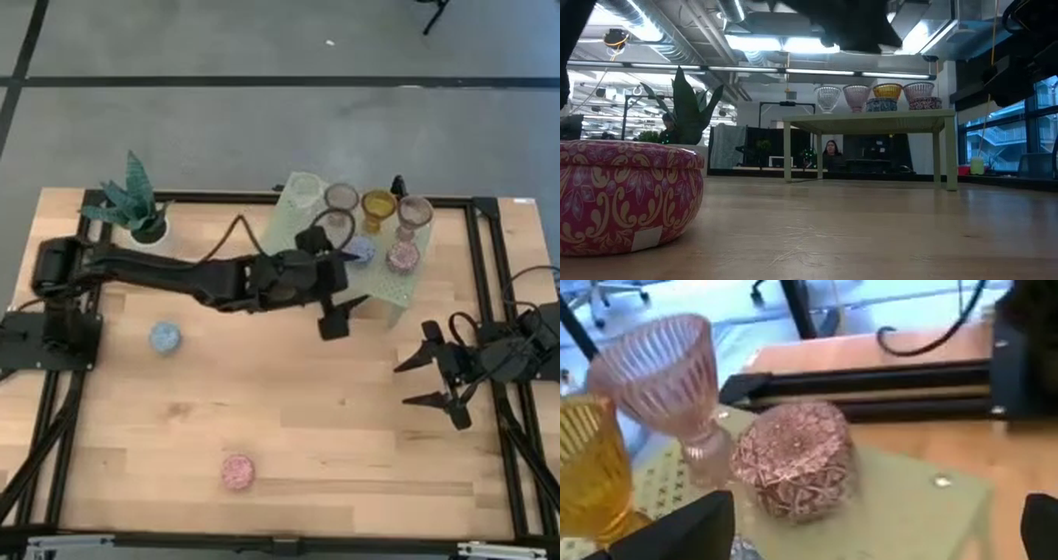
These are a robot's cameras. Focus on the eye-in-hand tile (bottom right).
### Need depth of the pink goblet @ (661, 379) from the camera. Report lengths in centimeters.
24.0 cm.

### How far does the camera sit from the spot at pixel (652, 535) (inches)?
3.2 in.

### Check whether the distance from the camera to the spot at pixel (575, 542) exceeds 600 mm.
No.

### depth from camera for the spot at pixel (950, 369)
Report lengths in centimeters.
49.4 cm.

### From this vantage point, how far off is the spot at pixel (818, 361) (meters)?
0.613 m.

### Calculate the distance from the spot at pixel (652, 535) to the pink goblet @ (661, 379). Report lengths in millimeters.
170 mm.

